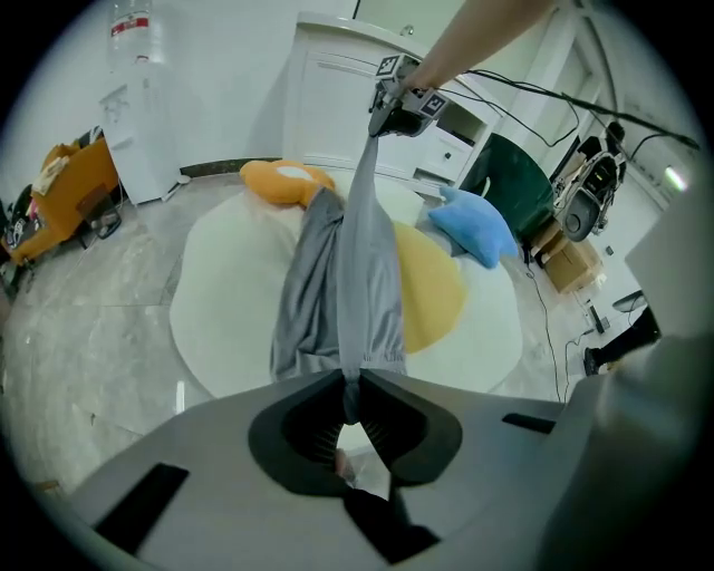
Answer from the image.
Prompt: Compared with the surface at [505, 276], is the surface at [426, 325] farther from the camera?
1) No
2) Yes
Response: 1

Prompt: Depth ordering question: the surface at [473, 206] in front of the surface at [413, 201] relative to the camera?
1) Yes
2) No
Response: 1

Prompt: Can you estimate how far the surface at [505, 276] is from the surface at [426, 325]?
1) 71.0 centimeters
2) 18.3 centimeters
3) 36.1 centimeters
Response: 3

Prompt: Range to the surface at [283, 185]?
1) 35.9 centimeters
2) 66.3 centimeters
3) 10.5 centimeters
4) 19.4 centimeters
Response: 1

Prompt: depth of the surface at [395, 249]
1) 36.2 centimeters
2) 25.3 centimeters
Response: 1

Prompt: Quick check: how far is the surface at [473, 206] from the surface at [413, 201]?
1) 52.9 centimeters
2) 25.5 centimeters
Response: 2

